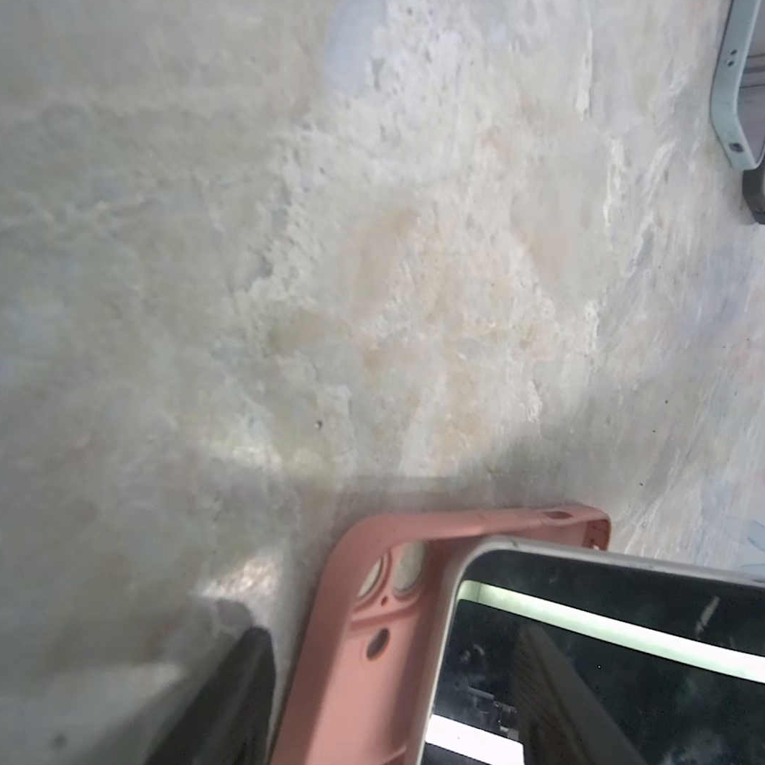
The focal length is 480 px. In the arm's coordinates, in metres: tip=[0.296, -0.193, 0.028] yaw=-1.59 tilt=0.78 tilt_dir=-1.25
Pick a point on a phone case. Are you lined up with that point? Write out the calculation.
Phone case: at (356, 680)
Where the gripper would land, going straight down: (351, 624)
Offset right in the picture ≈ 0.005 m
Offset up in the picture ≈ -0.020 m
Picture right, in the arm's axes = (cos(yaw), sin(yaw)) = (cos(-1.59), sin(-1.59)) = (-0.019, -1.000)
Picture up, in the arm's axes = (-sin(yaw), cos(yaw)) = (1.000, -0.019)
Move = offset right × picture right + offset up × picture up = 0.005 × (-0.019, -1.000) + (-0.020) × (1.000, -0.019) = (-0.020, -0.005) m
Goal = tip + move = (0.296, -0.193) + (-0.020, -0.005) = (0.276, -0.198) m
Length of the move = √((-0.020)² + (-0.005)²) = 0.021 m
Lined up (within 0.02 m)? 0.021 ≥ 0.02, so no
